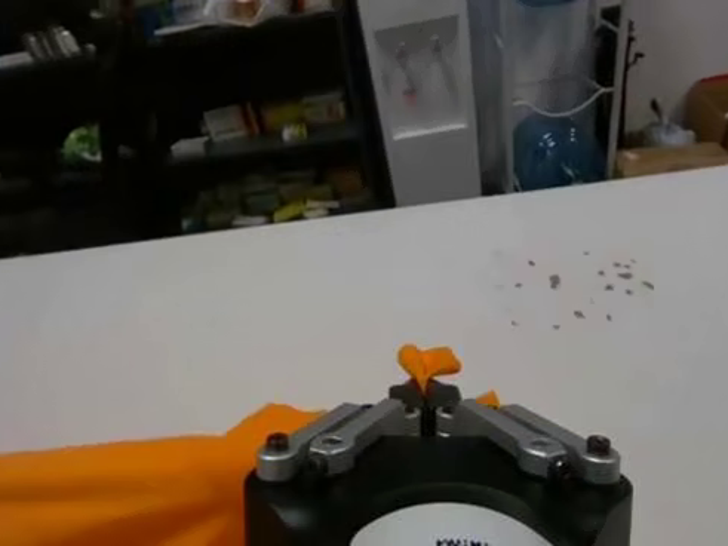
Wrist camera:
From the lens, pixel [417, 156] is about 1.578 m away.
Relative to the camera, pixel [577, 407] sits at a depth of 0.294 m.
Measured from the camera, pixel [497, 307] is 0.378 m away.
